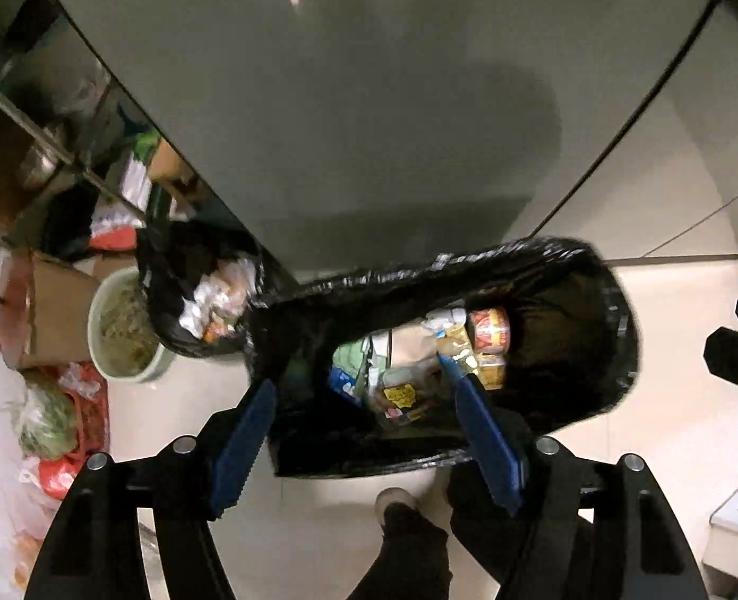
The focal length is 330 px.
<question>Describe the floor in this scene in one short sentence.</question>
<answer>The floor is covered in pale, glossy tiles.</answer>
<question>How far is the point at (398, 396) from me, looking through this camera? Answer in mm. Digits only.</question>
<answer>584</answer>
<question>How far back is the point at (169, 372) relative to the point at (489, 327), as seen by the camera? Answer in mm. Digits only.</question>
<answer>99</answer>
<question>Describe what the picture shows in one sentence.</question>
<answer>A two-jawed gripper is held above a black-lined bin containing bottles, cans and packaging, with a smaller lined bin, a pale round container and other household items to the left.</answer>
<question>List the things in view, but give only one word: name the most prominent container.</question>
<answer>Bin</answer>
